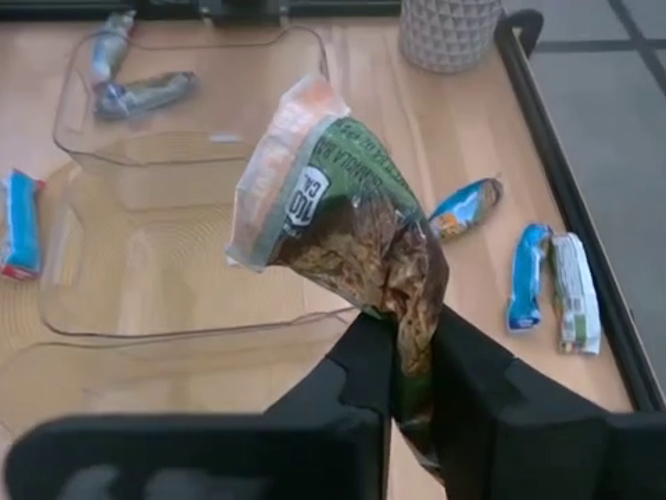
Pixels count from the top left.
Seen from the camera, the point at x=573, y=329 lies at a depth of 43 centimetres.
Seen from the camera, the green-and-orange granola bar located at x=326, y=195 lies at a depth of 9 centimetres.
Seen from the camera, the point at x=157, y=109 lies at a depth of 58 centimetres.
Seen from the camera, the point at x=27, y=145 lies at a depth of 56 centimetres.
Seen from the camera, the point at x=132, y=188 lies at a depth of 52 centimetres.
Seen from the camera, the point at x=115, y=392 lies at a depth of 42 centimetres.
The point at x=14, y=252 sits 46 centimetres from the camera.
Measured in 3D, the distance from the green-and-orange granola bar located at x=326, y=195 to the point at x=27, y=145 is 60 centimetres.
